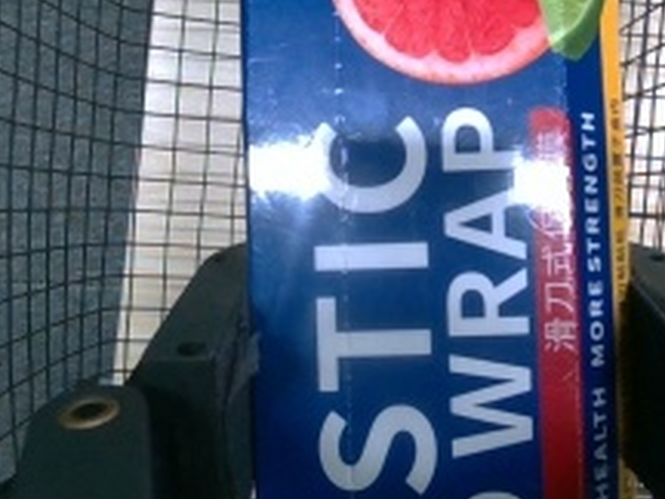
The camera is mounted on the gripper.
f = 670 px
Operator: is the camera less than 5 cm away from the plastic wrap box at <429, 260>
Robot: no
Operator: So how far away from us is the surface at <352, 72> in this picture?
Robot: around 8.4 cm
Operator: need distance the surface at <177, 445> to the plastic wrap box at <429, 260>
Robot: around 3.7 cm
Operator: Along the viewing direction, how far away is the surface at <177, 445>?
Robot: around 7.5 cm
